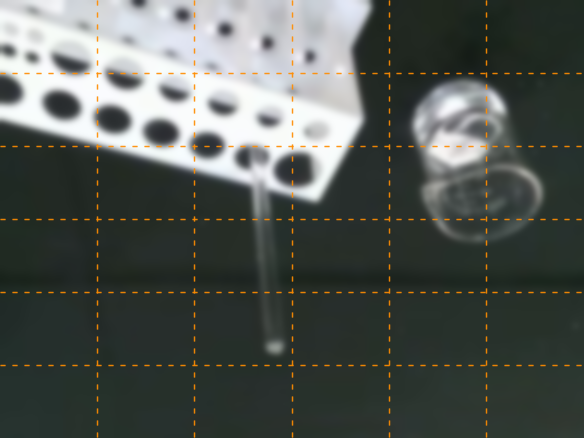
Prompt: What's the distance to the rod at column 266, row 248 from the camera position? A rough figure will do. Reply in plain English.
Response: Around 38 cm.

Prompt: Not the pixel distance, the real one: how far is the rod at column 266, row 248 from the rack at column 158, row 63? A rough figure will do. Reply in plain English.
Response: Roughly 12 cm.

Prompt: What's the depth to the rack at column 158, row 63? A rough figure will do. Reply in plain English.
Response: It's about 40 cm away.

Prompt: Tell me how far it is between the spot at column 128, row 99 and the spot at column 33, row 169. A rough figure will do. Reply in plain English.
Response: They're about 18 cm apart.

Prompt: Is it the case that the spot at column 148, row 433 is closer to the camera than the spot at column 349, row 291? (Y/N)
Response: N

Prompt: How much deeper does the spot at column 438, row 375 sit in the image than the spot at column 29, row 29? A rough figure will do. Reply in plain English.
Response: Something like 40 cm.

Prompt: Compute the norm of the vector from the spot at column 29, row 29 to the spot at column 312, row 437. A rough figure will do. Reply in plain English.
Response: Around 62 cm, point to point.

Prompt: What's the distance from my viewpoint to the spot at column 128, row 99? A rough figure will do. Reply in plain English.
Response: The depth is 41 cm.

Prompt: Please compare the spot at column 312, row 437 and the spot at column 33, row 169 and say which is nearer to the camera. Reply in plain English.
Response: The spot at column 33, row 169, I think.

